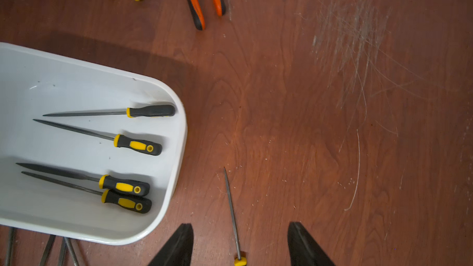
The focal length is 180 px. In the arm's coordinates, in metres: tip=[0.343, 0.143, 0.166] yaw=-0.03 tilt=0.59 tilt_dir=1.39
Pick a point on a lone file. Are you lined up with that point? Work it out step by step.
Lone file: pixel (233, 219)
Where the gripper would land: (233, 187)
Error right in the picture ≈ 0.000 m
Error up in the picture ≈ -0.040 m
Picture right, in the arm's axes = (cos(yaw), sin(yaw)) = (cos(-0.03), sin(-0.03)) = (1.000, -0.030)
Picture up, in the arm's axes = (-sin(yaw), cos(yaw)) = (0.030, 1.000)
Move = error right × picture right + error up × picture up = 0.000 × (1.000, -0.030) + (-0.040) × (0.030, 1.000) = (-0.001, -0.040) m
New position = tip + move = (0.343, 0.143) + (-0.001, -0.040) = (0.342, 0.103) m
Distance to move = √((-0.001)² + (-0.040)²) = 0.040 m
Lined up (within 0.02 m)? 0.040 ≥ 0.02, so no
